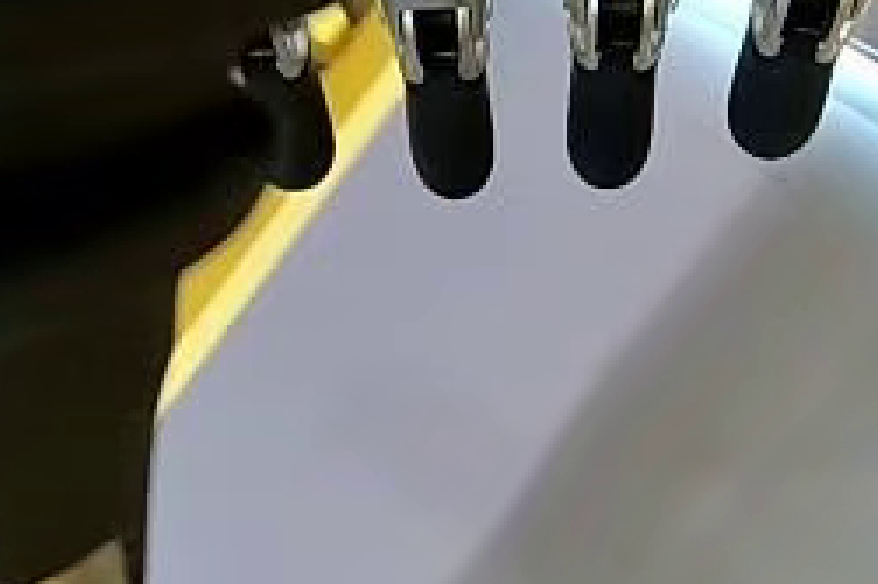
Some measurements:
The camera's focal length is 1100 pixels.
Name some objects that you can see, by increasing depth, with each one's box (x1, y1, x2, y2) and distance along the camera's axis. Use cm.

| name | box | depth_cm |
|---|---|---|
| black plastic part | [728, 35, 833, 161] | 16.6 |
| black plastic part | [406, 63, 493, 199] | 17.4 |
| black plastic part | [241, 56, 336, 192] | 17.9 |

